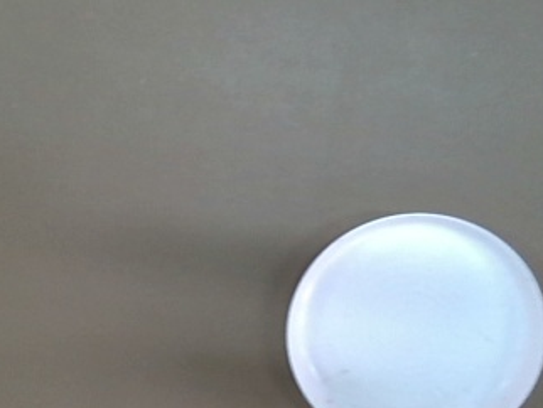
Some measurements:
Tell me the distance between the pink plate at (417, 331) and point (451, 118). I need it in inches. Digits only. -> 6.2
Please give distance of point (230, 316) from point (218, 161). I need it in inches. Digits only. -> 4.8
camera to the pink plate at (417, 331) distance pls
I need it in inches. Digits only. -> 19.9
